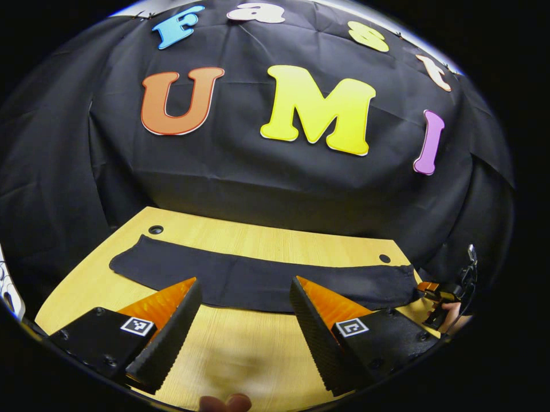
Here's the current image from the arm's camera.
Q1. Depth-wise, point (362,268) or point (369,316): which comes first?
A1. Point (369,316).

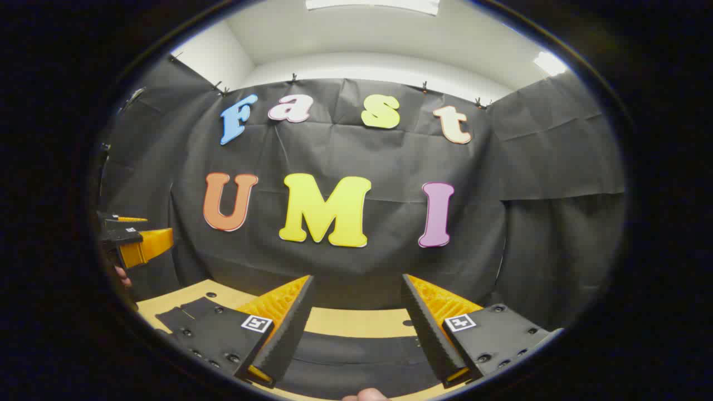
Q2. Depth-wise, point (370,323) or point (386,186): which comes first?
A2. Point (370,323).

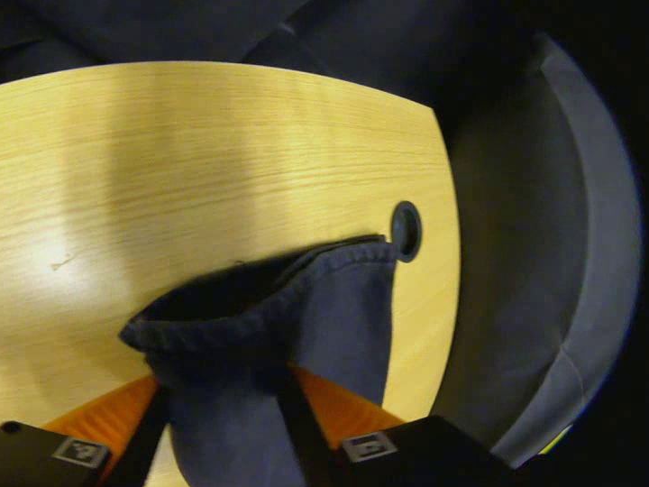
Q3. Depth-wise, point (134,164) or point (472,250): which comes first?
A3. Point (134,164).

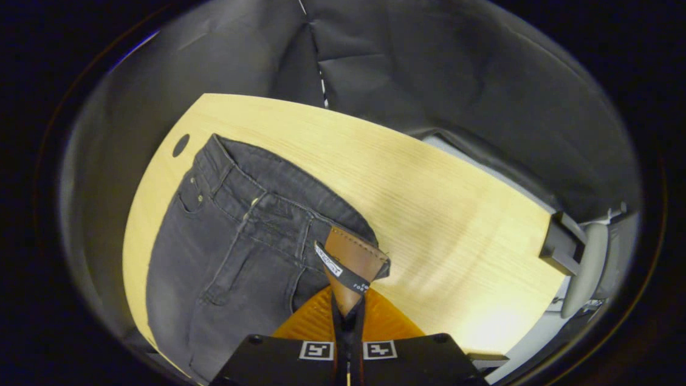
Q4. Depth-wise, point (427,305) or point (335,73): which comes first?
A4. Point (427,305).

